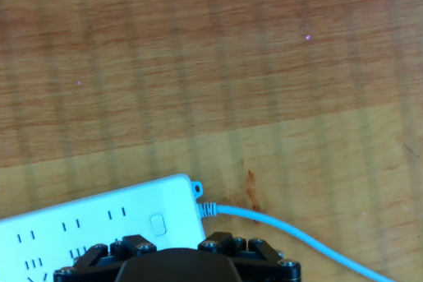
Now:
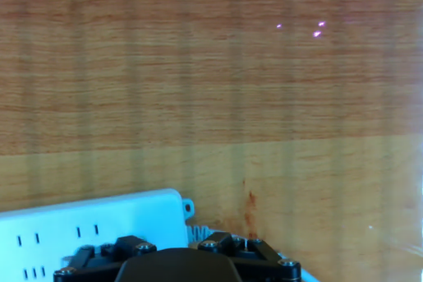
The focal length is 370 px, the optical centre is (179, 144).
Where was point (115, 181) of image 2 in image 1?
[135, 172]
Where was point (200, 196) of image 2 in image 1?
[206, 178]
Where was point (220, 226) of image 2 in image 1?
[227, 202]
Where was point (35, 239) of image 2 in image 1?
[76, 224]
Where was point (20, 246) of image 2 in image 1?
[65, 231]
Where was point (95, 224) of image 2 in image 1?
[122, 207]
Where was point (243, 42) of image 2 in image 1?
[226, 46]
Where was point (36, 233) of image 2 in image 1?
[76, 219]
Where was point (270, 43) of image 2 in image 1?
[249, 43]
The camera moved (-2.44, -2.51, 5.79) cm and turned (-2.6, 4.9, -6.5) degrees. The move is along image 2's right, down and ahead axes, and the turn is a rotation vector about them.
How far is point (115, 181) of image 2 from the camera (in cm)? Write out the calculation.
In image 1: (135, 172)
Lens distortion: small
With the camera's turn undone = (135, 172) rotated by (2.6, -4.9, 6.5) degrees = (101, 148)
Parallax in y = 148 − 181 = -33 px
Pixels from centre = 148 − 144 = 4 px
Depth = (focal length × move down − pixels from centre × move ahead) ÷ parallax = (370 × (-2.51) − 4 × 5.79) ÷ (-33) = (-928.7 − 23.16) ÷ (-33) = -951.86 ÷ (-33) = 28.8 cm
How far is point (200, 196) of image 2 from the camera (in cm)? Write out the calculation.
In image 1: (206, 178)
Lens distortion: small
With the camera's turn undone = (206, 178) rotated by (2.6, -4.9, 6.5) degrees = (171, 162)
Parallax in y = 162 − 196 = -34 px
Pixels from centre = 162 − 144 = 18 px
Depth = (focal length × move down − pixels from centre × move ahead) ÷ parallax = (370 × (-2.51) − 18 × 5.79) ÷ (-34) = (-928.7 − 104.22) ÷ (-34) = -1032.92 ÷ (-34) = 30.4 cm
